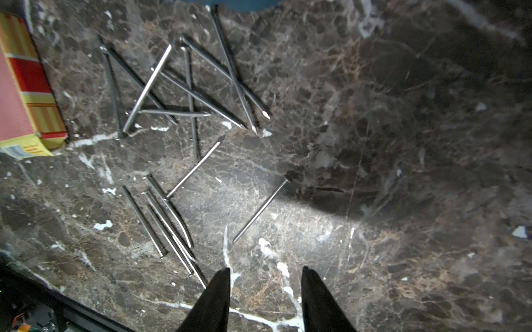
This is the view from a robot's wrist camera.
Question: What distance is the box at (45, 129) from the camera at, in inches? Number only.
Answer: 6.4

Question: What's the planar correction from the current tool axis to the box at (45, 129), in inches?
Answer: left: 7.6 and up: 1.8

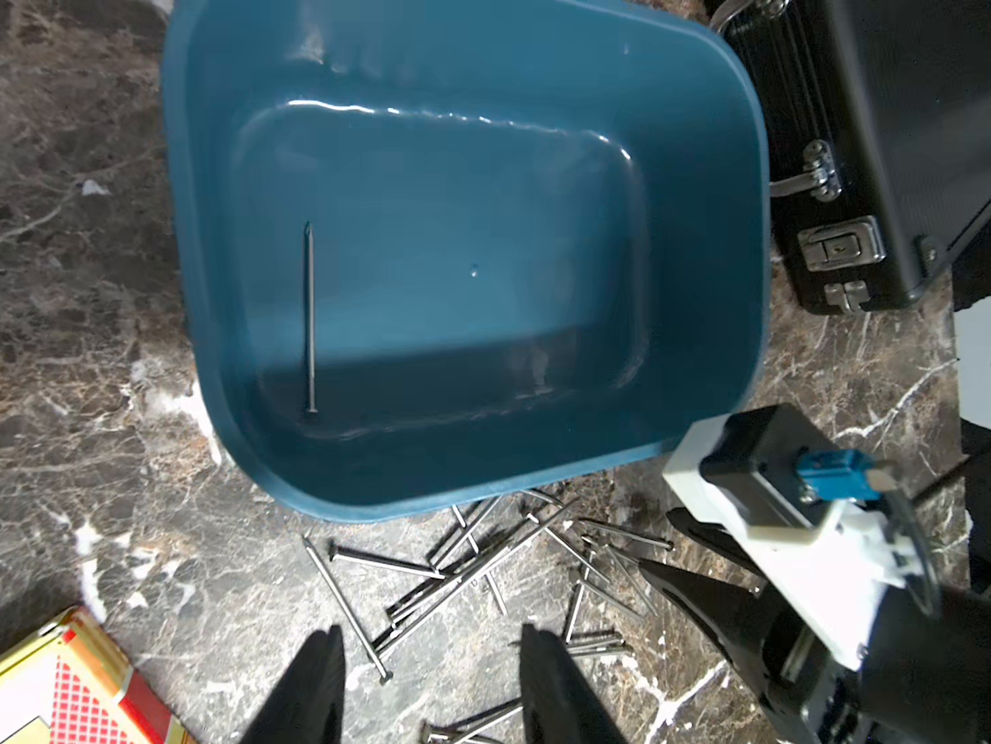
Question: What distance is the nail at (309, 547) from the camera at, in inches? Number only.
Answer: 7.9

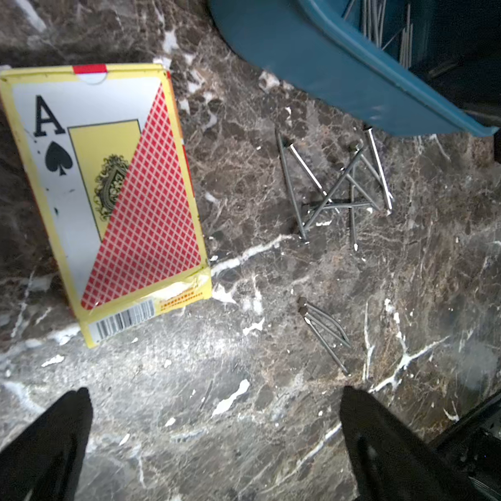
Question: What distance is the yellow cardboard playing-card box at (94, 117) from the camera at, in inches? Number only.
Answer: 4.5

